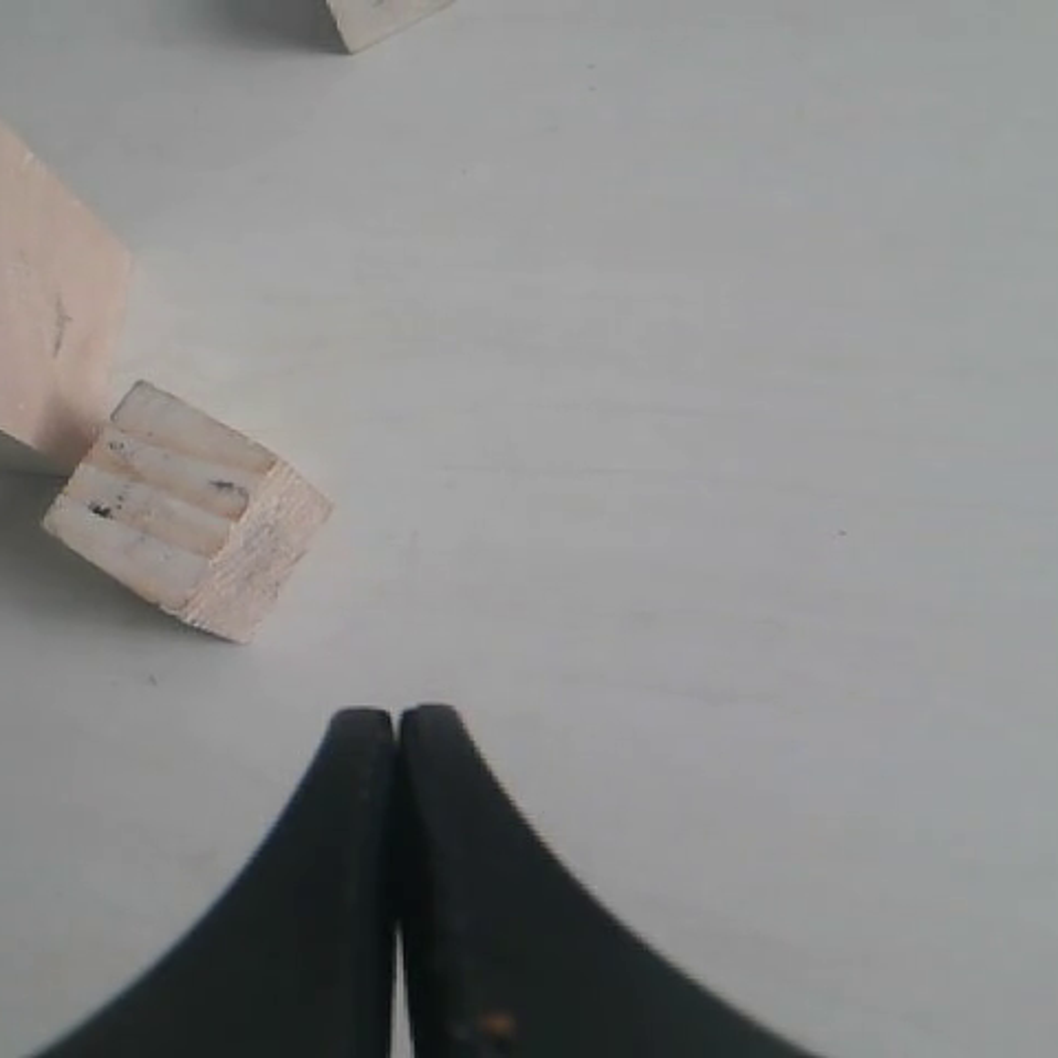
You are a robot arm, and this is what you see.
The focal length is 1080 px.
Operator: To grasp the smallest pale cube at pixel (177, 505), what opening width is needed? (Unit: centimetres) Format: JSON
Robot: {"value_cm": 6.6}
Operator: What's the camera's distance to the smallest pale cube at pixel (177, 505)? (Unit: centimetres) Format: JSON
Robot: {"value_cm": 28.5}
